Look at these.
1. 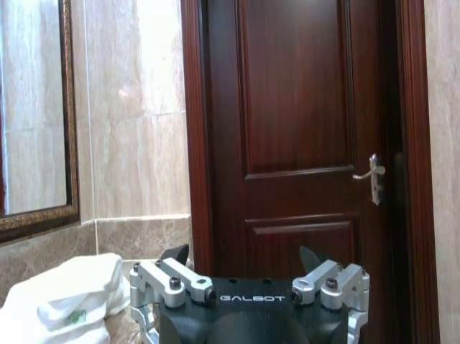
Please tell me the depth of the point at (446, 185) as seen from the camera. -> It's about 29.7 inches away.
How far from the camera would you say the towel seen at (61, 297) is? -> Depth: 14.0 inches.
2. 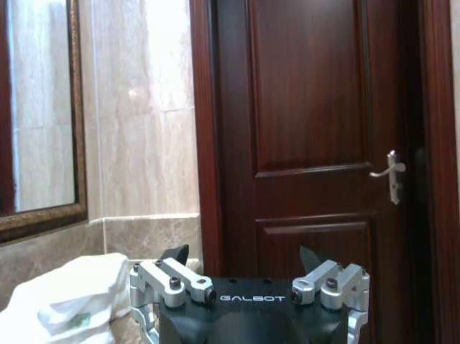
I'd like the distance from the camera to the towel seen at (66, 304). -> Approximately 13.1 inches.
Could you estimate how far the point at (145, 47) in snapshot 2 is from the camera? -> 33.2 inches.
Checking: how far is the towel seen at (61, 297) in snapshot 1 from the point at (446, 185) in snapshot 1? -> Estimated: 40.9 inches.
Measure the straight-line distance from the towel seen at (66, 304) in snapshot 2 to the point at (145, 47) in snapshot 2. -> About 27.9 inches.
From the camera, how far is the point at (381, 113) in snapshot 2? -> It's 32.2 inches away.
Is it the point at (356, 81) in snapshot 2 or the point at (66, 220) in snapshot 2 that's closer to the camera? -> I'd say the point at (66, 220) in snapshot 2.
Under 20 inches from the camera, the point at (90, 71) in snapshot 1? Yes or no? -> no
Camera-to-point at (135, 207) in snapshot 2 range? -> It's about 32.2 inches away.
